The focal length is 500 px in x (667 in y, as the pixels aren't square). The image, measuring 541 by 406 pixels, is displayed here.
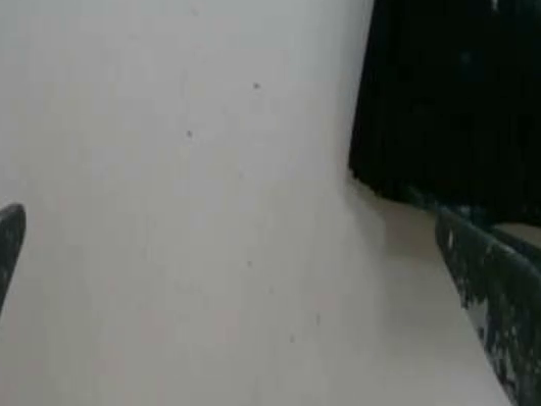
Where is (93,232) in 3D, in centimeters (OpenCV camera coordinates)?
(-18.0, 2.2, 48.9)

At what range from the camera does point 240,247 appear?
506mm

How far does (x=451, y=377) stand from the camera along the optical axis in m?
0.56

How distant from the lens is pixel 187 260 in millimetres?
504

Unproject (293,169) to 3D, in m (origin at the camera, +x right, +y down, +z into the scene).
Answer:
(0.020, -0.024, 0.493)

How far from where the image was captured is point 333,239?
0.51 m

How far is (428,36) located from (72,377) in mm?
433

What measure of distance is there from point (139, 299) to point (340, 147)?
0.765 ft

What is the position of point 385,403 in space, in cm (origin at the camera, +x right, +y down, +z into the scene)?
(12.2, 16.3, 56.1)

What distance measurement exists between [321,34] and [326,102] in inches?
1.85

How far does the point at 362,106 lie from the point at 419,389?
0.806 feet

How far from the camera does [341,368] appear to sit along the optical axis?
54.7 centimetres

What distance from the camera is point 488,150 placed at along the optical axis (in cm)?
45.0

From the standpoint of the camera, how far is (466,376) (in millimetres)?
560

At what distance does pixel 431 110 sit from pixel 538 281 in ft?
1.21

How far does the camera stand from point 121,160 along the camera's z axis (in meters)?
0.48

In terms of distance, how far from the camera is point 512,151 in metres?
0.45

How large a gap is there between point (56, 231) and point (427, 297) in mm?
382
